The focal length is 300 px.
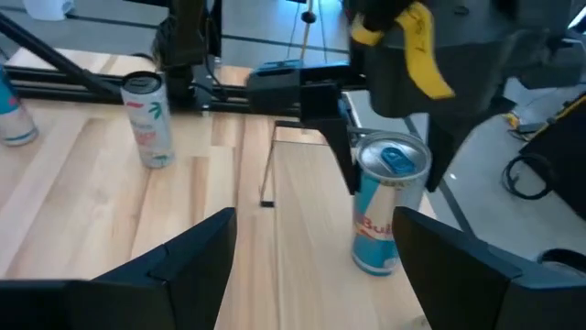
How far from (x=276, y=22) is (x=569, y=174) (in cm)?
262.0

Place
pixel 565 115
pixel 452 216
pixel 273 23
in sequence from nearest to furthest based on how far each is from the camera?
pixel 452 216 → pixel 565 115 → pixel 273 23

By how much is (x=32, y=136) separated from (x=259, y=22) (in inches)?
106.75

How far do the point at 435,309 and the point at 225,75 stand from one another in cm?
71.9

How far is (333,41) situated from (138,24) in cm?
172.0

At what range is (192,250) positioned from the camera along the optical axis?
0.07 m

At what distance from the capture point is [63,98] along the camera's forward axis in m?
0.57

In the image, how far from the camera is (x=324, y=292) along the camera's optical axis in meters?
0.27

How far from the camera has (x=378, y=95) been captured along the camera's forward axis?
0.16m

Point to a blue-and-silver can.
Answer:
(389, 206)

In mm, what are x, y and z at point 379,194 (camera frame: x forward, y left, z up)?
(212, -64, -20)

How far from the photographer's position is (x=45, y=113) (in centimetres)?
54.5

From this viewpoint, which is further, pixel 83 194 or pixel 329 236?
pixel 83 194

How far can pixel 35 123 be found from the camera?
1.728 ft

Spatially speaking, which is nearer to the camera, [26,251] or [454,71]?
[454,71]

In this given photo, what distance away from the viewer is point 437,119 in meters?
0.20

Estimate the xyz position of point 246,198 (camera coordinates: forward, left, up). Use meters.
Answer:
(0.504, 0.073, -0.054)

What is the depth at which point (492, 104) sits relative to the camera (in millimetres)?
170
